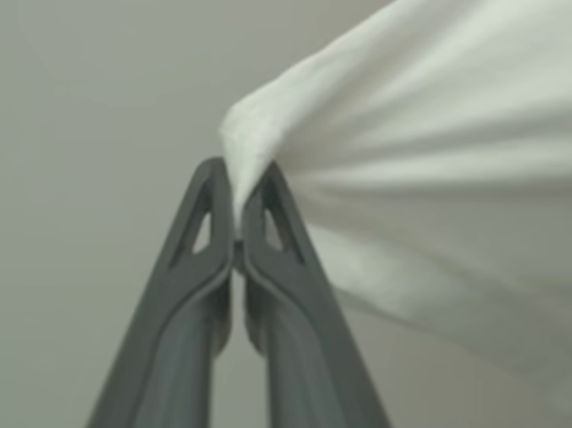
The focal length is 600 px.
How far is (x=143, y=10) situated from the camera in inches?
11.92

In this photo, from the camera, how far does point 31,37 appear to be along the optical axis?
0.298 meters

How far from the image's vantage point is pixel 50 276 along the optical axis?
38.7 centimetres

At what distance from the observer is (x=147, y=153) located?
1.174 ft

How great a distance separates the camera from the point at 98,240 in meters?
0.381

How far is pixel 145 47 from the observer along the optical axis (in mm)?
313
